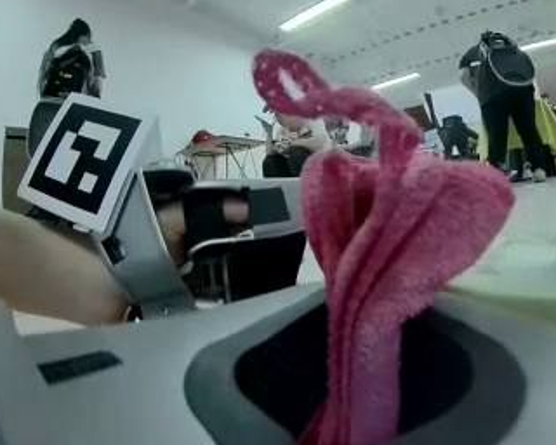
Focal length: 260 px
Less than 8 meters between the lens and the point at column 268, row 28? True or false? -> True
Tell me the distance between the camera and the point at column 270, row 18. Use m. A rough figure will do. -> About 3.1 meters
Estimate the distance between the camera and the point at column 263, row 40. Use m. A rough figure will do. -> About 3.7 meters
By how much does the camera's distance to the point at column 391, row 54 exceed its distance to the point at column 185, row 58, in m? A rough figure will do. -> About 0.7 meters
If you measured straight from the point at column 185, row 58 to the point at column 263, row 40 with a ruler, what would you get, in m? A rough figure will do. -> About 1.4 meters
